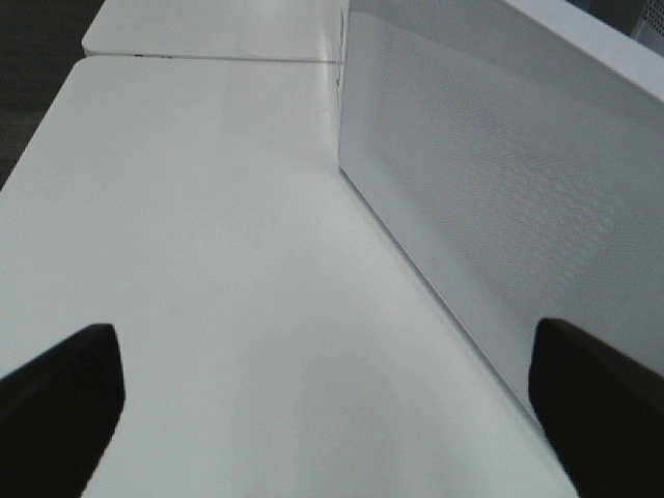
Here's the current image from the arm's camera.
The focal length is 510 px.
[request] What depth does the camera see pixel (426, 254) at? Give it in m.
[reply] 0.427 m or so.
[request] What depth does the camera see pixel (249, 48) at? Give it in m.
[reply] 0.686 m or so.
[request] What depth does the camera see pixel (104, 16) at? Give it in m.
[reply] 0.740 m or so.
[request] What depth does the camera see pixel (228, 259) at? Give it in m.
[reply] 0.448 m or so.
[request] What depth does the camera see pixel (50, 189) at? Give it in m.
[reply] 0.505 m or so.
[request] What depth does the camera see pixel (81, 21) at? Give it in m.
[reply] 1.964 m or so.
